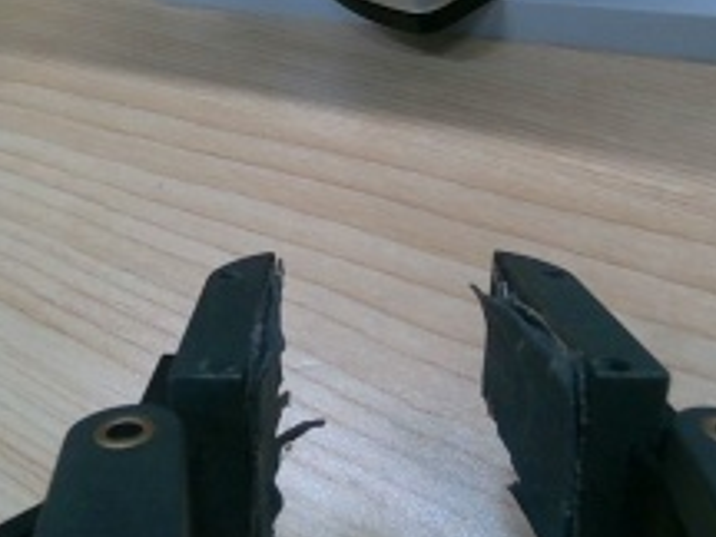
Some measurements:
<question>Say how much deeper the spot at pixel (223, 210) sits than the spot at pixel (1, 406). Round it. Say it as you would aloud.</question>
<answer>One inch.</answer>
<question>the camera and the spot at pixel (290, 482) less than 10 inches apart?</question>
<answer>Yes.</answer>
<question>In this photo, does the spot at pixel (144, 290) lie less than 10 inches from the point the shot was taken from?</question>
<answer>Yes.</answer>
